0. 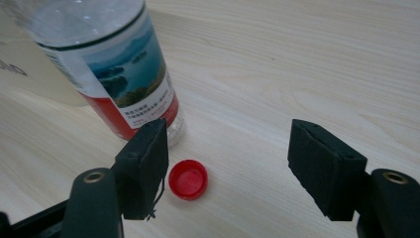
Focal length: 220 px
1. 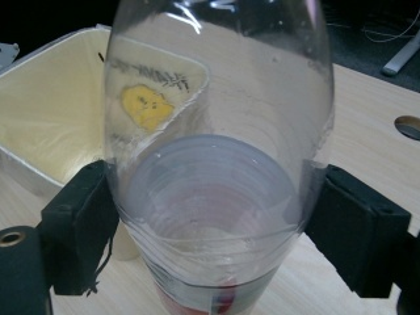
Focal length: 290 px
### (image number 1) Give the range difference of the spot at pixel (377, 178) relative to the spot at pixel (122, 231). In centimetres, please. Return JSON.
{"estimate_cm": 12.2}

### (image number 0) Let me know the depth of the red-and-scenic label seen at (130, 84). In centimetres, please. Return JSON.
{"estimate_cm": 12.6}

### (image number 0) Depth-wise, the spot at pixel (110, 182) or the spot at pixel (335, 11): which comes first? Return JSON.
{"estimate": "spot at pixel (110, 182)"}

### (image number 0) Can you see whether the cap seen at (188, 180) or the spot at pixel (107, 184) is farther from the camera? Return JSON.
{"estimate": "cap seen at (188, 180)"}

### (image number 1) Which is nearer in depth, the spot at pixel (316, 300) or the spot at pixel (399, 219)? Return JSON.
{"estimate": "spot at pixel (399, 219)"}

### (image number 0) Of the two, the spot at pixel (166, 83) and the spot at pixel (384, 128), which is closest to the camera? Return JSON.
{"estimate": "spot at pixel (166, 83)"}

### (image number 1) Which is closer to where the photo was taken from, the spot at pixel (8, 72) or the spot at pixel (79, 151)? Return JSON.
{"estimate": "spot at pixel (8, 72)"}

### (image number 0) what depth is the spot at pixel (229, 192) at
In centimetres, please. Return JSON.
{"estimate_cm": 17.8}

